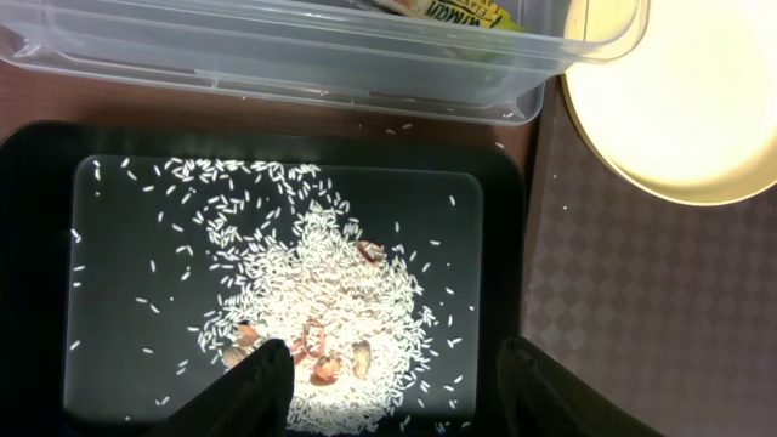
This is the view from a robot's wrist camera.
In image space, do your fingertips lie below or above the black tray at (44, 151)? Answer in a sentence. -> The fingertips appear below the black tray at (44, 151) in the image.
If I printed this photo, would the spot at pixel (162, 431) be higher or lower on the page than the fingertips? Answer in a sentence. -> In the photo, the spot at pixel (162, 431) appears lower than the fingertips.
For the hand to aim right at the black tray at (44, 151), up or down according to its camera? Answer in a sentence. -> In the wrist camera frame, the gripper points at the black tray at (44, 151) by going up.
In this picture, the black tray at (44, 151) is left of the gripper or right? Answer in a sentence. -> From the hand's current position, the black tray at (44, 151) is to the left.
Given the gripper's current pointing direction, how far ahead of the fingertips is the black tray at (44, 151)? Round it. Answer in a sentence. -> The gripper's remaining advance to be level with the black tray at (44, 151) is 13cm.
